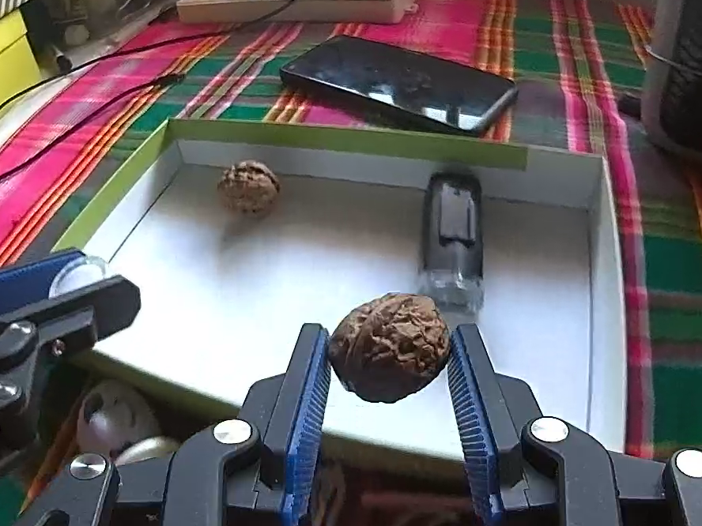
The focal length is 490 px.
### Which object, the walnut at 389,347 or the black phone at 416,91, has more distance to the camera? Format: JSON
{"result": "black phone"}

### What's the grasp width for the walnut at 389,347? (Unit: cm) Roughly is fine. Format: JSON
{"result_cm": 3}

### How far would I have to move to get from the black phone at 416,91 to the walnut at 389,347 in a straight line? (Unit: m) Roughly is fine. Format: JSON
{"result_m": 0.23}

